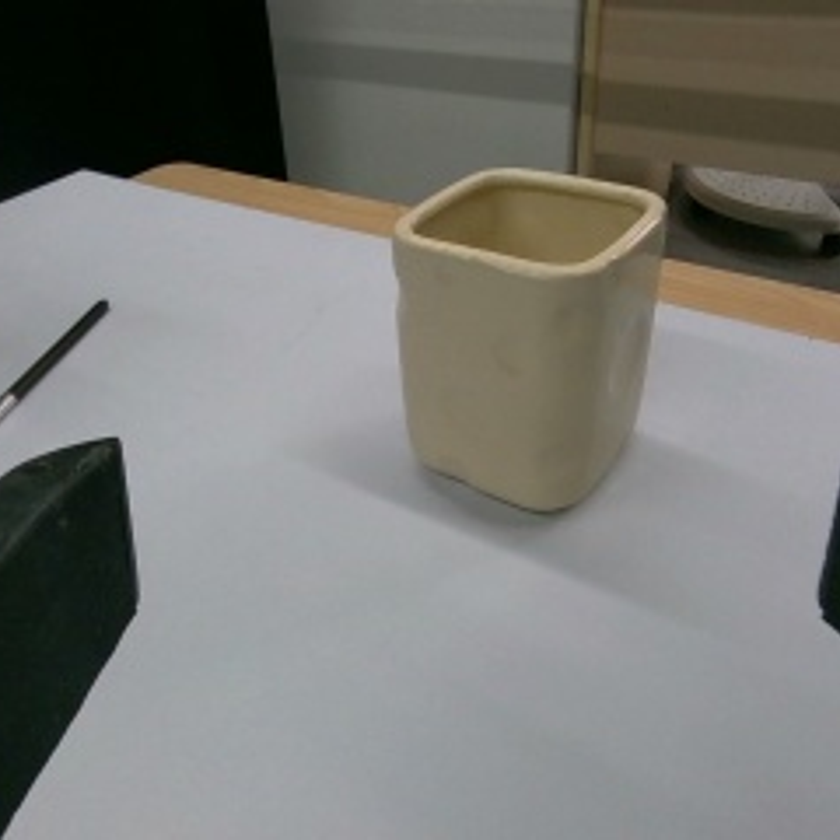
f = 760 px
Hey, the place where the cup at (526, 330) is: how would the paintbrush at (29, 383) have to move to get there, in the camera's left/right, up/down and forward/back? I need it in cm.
Right 23.7 cm; up 0.9 cm; back 15.5 cm

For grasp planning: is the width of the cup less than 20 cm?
Yep

